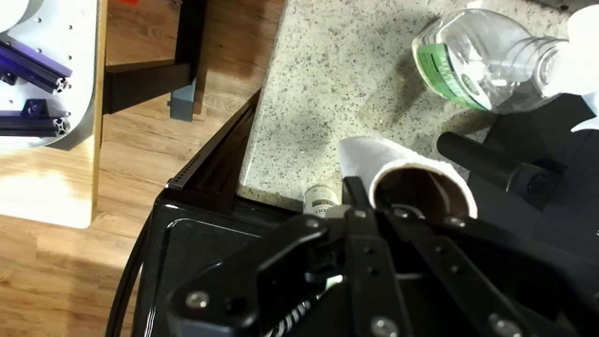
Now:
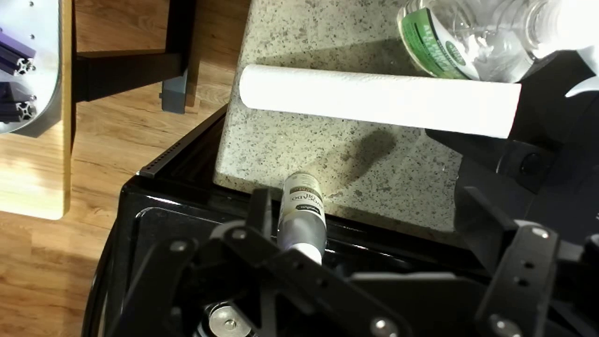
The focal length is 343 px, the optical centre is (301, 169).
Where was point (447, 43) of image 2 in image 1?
[463, 75]
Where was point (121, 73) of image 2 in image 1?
[139, 86]
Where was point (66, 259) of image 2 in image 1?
[71, 263]
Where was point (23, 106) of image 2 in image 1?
[59, 121]
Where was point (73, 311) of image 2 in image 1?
[76, 314]
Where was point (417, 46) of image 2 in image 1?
[432, 73]
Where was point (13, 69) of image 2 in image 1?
[52, 88]
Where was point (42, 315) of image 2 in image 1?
[45, 319]
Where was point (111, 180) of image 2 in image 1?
[117, 186]
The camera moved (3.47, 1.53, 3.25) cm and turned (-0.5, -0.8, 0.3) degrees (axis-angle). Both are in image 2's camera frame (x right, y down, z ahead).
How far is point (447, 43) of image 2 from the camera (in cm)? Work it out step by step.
Match in image 1: (463, 75)
Lens distortion: small
Without the rotation = (463, 75) rotated by (0.5, 0.8, -0.3) degrees = (469, 70)
Disparity in y = 70 - 43 = 27 px
Pixels from centre = 70 - 169 = -99 px
Depth = (focal length * move down - pixels from centre * move ahead) / disparity = (343 * 1.53 - (-99) * 3.25) / 27 = (524.79 - (-321.75)) / 27 = 846.54 / 27 = 31.4 cm
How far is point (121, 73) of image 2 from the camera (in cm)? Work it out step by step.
Match in image 1: (139, 86)
Lens distortion: small
Without the rotation = (139, 86) rotated by (0.5, 0.8, -0.3) degrees = (144, 84)
Disparity in x = 144 - 121 = 23 px
Pixels from centre = 144 - 301 = -157 px
Depth = (focal length * move right - pixels from centre * move ahead) / disparity = (343 * 3.47 - (-157) * 3.25) / 23 = (1190.21 - (-510.25)) / 23 = 1700.46 / 23 = 73.9 cm
